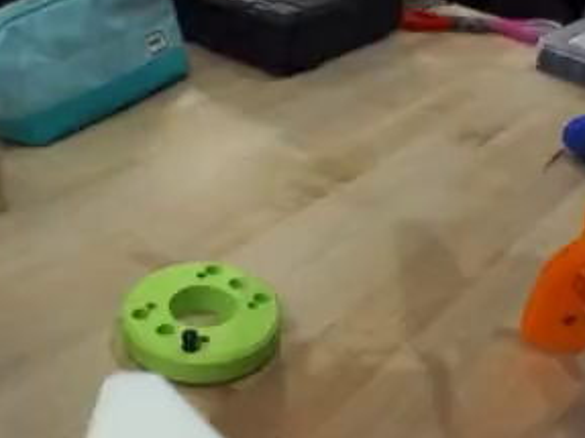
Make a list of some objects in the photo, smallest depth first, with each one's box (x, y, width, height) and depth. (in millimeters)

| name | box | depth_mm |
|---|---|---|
| green round disc | [120, 263, 161, 122] | 434 |
| pink scissors | [489, 18, 72, 27] | 916 |

